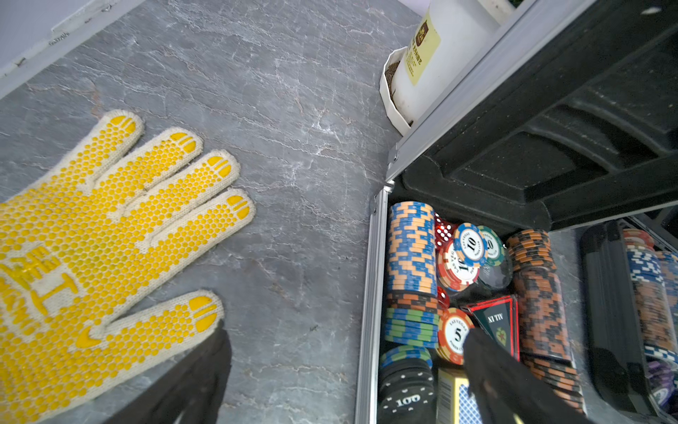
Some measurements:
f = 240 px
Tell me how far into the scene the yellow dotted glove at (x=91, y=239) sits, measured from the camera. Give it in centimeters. 15.6cm.
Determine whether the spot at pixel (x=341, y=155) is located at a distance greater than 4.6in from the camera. Yes.
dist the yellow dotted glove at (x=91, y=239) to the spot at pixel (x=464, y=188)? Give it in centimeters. 29.3cm.
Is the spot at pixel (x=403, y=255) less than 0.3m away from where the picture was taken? Yes.
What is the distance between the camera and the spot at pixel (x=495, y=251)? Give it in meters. 0.239m.
